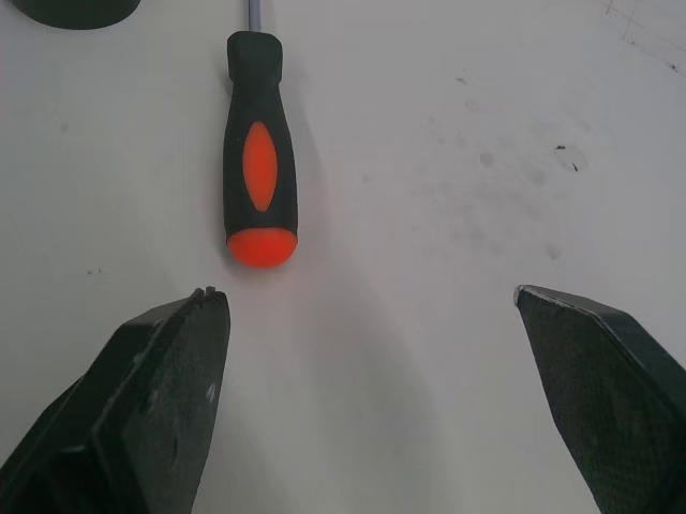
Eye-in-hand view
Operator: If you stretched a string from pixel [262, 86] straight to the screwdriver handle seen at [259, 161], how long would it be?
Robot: 3.2 centimeters
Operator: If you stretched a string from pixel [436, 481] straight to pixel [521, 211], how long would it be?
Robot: 11.0 centimeters
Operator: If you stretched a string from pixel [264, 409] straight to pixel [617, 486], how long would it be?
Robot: 9.1 centimeters
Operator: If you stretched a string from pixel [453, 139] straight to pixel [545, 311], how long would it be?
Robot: 11.2 centimeters
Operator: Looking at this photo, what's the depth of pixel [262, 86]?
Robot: 14.8 centimeters
